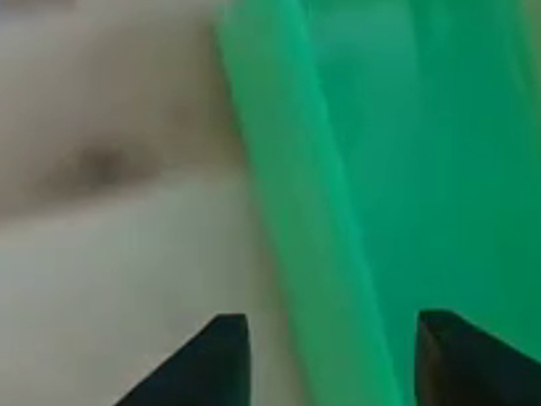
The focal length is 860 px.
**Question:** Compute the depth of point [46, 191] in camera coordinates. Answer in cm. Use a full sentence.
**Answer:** The camera is separated from point [46, 191] by 18.9 centimetres.

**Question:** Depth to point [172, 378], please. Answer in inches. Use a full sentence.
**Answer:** The depth of point [172, 378] is 3.3 inches.

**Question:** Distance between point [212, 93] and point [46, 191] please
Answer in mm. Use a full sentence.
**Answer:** Measured point to point, point [212, 93] and point [46, 191] are 47 millimetres apart.

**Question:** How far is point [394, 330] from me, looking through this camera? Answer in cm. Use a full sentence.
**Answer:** Point [394, 330] has a depth from the camera of 22.6 centimetres.

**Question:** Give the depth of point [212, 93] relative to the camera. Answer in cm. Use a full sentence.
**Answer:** The estimated depth of point [212, 93] from the camera is 20.7 centimetres.

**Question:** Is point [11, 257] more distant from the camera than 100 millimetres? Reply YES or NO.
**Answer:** YES

